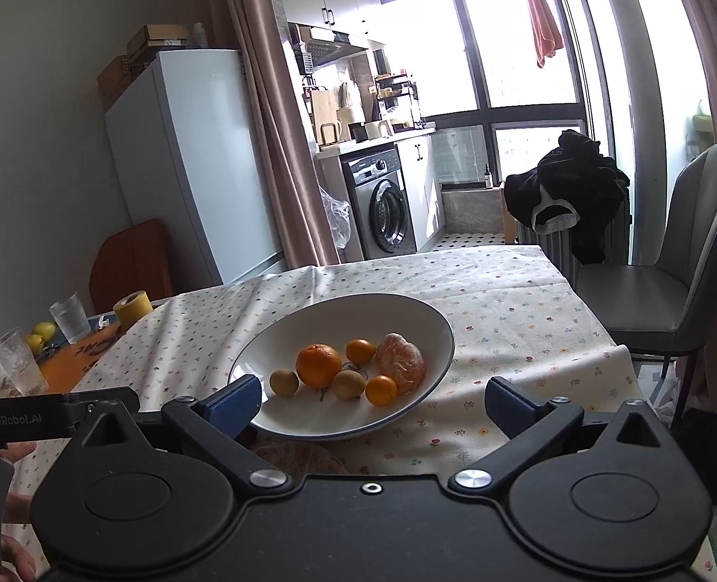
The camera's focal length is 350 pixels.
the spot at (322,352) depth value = 30.7 centimetres
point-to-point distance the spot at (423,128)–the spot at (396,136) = 57.4 centimetres
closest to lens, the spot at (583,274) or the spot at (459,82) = The spot at (583,274)
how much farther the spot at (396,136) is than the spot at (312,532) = 207.1 centimetres
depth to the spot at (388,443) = 24.5 centimetres
